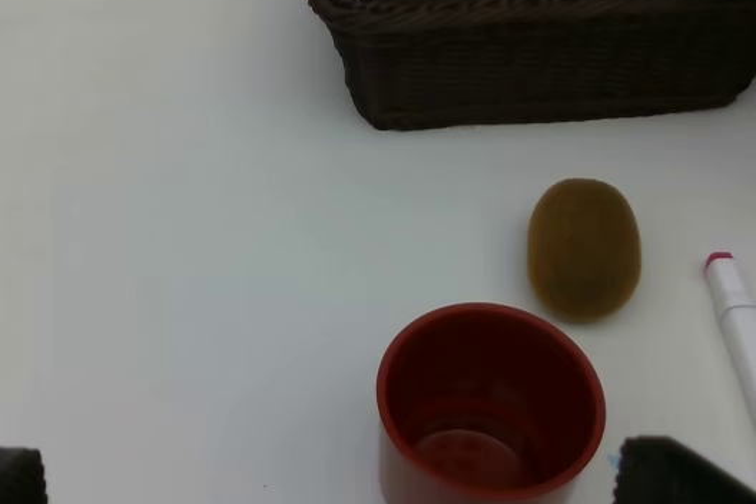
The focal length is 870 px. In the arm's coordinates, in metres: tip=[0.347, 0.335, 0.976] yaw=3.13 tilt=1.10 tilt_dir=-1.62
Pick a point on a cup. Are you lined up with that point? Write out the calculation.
Cup: at (490, 434)
Where the gripper would land if lowered vertically: below the image
Offset right in the image ≈ 0.098 m
Offset up in the image ≈ 0.136 m
Image right, in the arm's axes = (cos(yaw), sin(yaw)) = (cos(3.13), sin(3.13)) = (-1.000, 0.012)
Image up, in the arm's axes = (-sin(yaw), cos(yaw)) = (-0.012, -1.000)
Move = offset right × image right + offset up × image up = 0.098 × (-1.000, 0.012) + 0.136 × (-0.012, -1.000) = (-0.100, -0.135) m
Target = tip + move = (0.347, 0.335) + (-0.100, -0.135) = (0.247, 0.200) m
Distance to move = √((-0.100)² + (-0.135)²) = 0.168 m
Lined up (within 0.02 m)? 0.168 ≥ 0.02, so no
